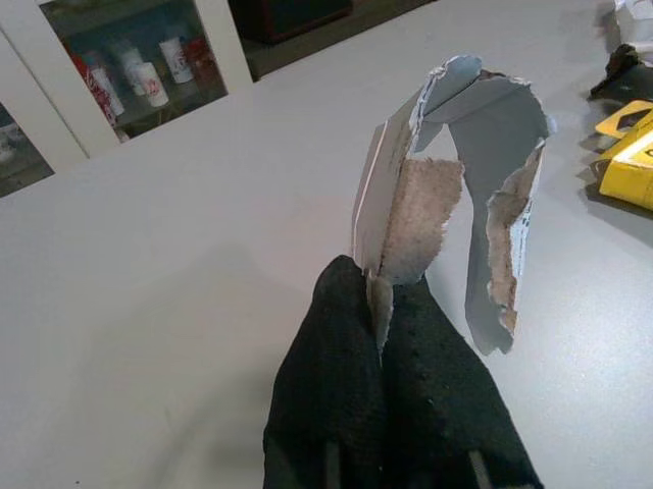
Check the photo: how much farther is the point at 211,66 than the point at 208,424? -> 66.3 cm
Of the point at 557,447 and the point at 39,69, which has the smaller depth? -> The point at 557,447
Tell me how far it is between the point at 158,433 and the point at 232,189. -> 17.5 cm
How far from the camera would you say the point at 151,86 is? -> 80.7 cm
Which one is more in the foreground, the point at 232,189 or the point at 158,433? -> The point at 158,433
